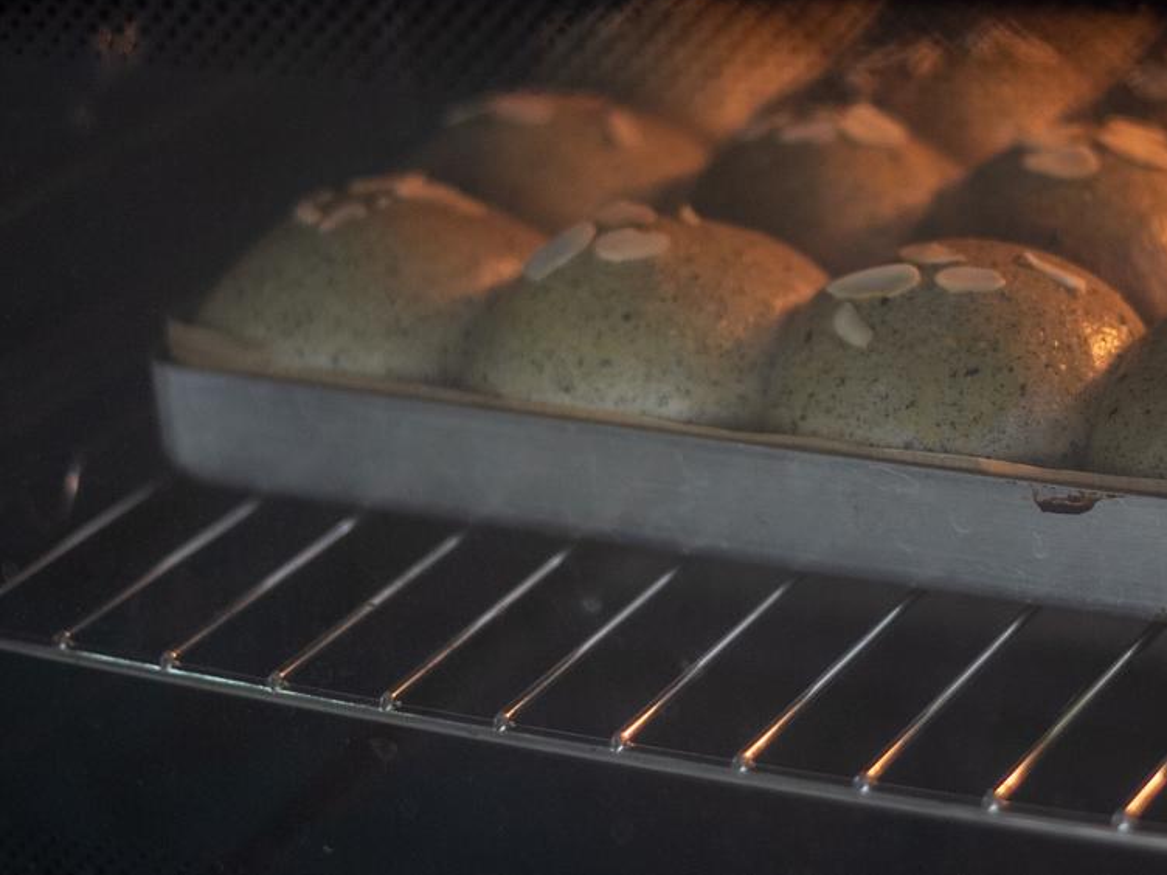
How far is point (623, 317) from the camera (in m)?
0.90
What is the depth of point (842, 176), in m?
0.95
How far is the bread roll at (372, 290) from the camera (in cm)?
92.9
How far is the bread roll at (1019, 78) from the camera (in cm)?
96.8
